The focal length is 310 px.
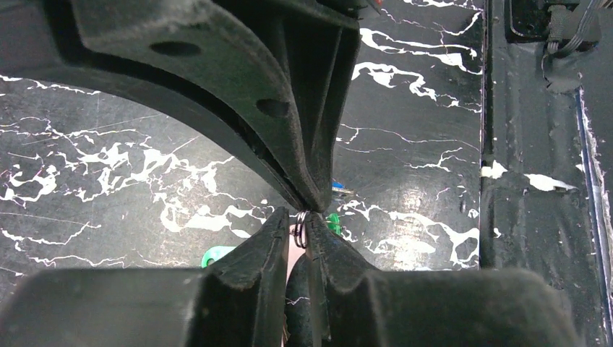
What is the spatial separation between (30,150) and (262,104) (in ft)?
0.898

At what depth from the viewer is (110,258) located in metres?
0.212

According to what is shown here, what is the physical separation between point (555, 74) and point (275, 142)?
0.275 metres

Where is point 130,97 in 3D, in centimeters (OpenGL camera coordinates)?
(-4.3, 2.0, -7.7)

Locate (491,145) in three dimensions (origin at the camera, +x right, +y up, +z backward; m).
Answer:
(0.142, 0.023, -0.231)

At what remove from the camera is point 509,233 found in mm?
205

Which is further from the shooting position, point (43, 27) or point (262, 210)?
point (262, 210)

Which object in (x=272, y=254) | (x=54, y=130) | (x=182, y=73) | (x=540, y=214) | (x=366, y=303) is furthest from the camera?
(x=54, y=130)

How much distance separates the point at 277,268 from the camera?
0.252 ft

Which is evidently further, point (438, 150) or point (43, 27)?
point (438, 150)

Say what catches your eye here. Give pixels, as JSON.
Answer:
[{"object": "small double-wire metal ring", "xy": [300, 228]}]

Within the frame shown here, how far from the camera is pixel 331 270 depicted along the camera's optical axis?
0.242ft

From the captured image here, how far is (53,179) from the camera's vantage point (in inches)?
9.46

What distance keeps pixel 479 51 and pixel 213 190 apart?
248 mm

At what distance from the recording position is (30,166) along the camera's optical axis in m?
0.246

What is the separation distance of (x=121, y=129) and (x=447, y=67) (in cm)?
27.6

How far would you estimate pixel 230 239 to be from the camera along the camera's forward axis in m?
0.212

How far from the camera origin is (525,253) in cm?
19.9
